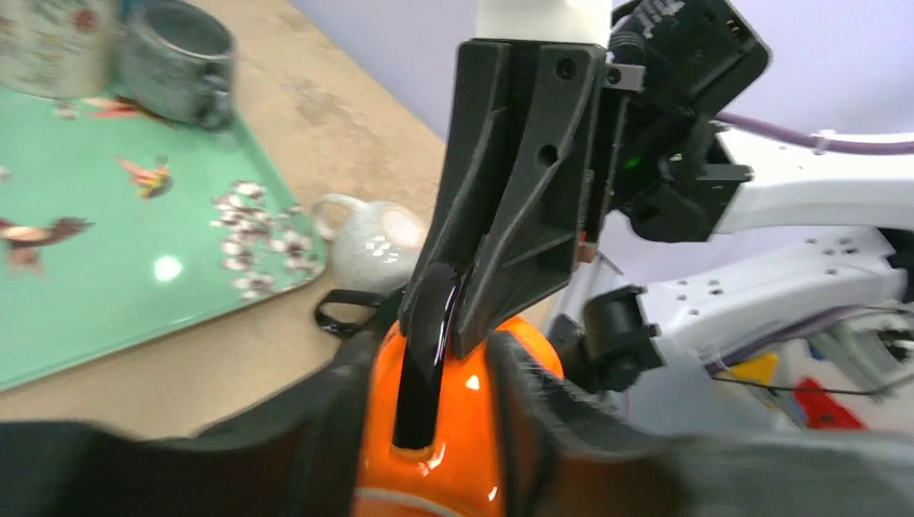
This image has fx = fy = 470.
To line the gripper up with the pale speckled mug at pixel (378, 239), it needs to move 68 mm left.
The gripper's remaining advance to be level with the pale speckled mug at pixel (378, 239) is 214 mm.
